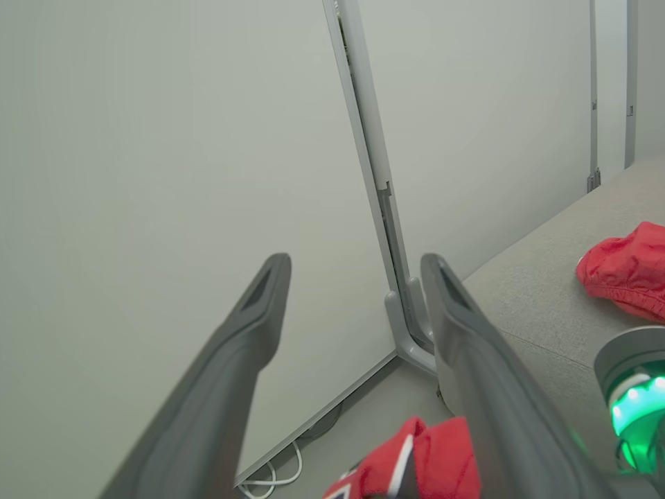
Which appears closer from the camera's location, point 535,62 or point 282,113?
point 282,113

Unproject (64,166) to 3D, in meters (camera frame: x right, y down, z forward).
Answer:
(-0.358, -0.111, 0.473)

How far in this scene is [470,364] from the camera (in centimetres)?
6.7

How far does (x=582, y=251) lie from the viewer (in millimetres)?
529

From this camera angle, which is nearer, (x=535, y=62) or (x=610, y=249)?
(x=610, y=249)

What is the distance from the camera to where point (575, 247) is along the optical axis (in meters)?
0.549

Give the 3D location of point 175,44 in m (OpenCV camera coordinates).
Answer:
(-0.231, -0.304, 0.504)

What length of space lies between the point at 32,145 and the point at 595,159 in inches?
69.42

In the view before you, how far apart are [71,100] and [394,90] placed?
56.5cm

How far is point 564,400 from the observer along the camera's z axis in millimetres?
384

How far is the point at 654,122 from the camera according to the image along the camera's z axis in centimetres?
107.1

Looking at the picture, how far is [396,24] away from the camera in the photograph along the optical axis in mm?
680

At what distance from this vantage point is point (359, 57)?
65.9 centimetres

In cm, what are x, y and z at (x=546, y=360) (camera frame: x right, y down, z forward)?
(27.6, 14.5, 41.2)

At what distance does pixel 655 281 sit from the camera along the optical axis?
0.335 m

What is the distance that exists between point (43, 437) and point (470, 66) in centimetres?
112.1

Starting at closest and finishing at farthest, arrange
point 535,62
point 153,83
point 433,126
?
point 153,83 → point 433,126 → point 535,62

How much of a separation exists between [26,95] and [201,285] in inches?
13.48

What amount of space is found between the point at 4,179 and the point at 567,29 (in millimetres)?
1492

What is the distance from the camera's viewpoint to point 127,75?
1.590 ft

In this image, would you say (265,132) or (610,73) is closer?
(265,132)

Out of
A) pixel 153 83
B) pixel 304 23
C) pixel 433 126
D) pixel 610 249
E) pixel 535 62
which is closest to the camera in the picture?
pixel 610 249

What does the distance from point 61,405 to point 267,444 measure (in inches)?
15.10
